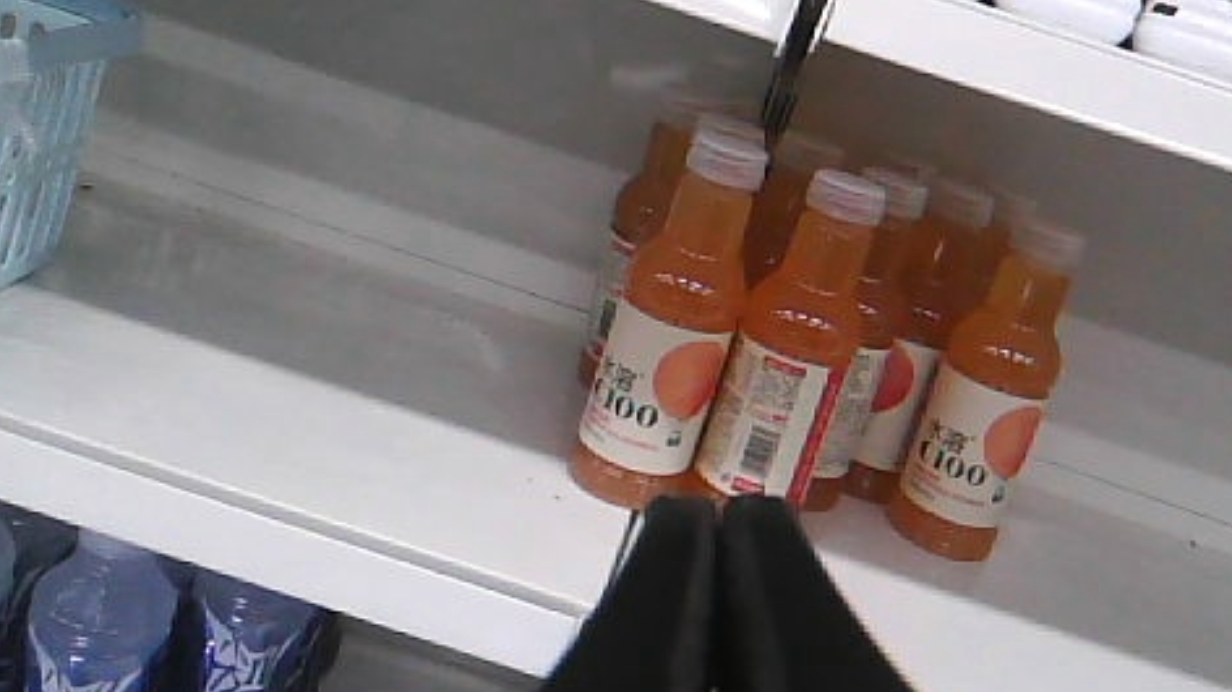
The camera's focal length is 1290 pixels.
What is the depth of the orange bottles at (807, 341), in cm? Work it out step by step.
Real size: about 6.1 cm
Edges: (739, 319), (853, 357)
Size in pixels = sqrt((853 - 739)^2 + (357 - 319)^2) = 120 px
Distance = focal length * real size / size in pixels = 1290 * 6.1 / 120 = 65.6 cm
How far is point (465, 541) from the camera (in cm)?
59.2
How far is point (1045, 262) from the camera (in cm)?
70.0
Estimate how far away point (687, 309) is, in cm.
64.1
